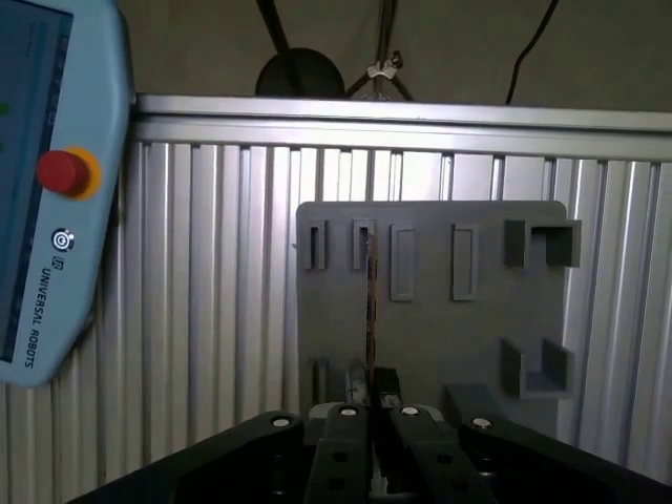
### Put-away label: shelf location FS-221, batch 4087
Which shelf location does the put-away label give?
The label gives shelf location FS-221.

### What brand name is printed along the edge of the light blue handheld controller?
Universal Robots

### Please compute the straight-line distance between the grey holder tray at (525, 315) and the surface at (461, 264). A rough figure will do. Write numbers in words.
Seven centimetres

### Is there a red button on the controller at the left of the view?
Yes, the controller has a red button on it.

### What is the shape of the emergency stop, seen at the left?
Round

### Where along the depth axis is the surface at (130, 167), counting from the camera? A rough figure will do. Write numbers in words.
Thirty-three centimetres

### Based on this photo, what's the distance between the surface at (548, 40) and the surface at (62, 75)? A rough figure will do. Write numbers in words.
One hundred sixteen centimetres

